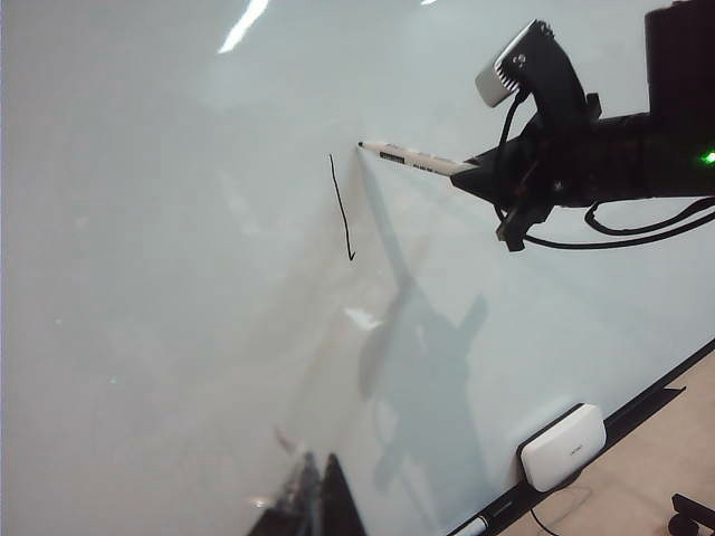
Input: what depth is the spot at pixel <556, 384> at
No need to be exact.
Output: 65 centimeters
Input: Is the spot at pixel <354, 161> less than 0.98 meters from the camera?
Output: yes
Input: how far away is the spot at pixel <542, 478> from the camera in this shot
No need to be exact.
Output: 61 centimeters
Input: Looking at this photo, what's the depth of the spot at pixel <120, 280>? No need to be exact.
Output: 42 centimeters
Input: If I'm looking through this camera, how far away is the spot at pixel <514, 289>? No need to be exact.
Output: 60 centimeters
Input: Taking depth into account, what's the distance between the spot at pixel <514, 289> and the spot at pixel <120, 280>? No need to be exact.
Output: 42 centimeters
